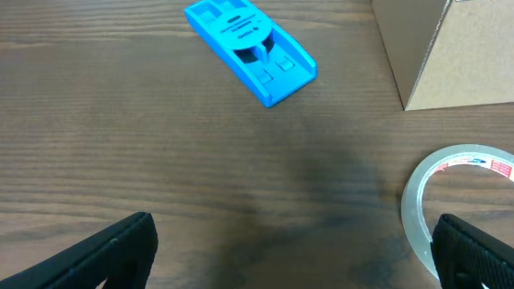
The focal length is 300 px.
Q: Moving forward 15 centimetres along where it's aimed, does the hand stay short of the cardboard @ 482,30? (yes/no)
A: No.
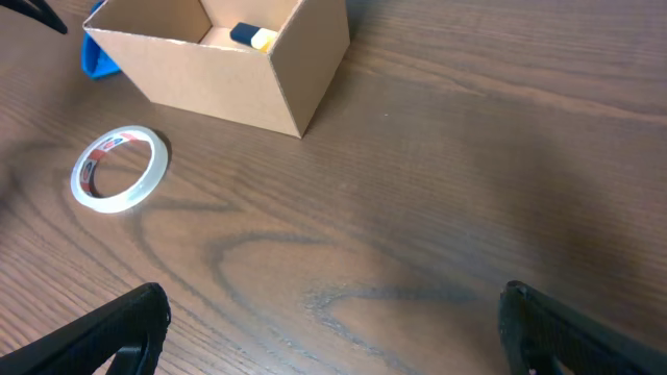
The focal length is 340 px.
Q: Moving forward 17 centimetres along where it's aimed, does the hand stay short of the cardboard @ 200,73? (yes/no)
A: Yes.
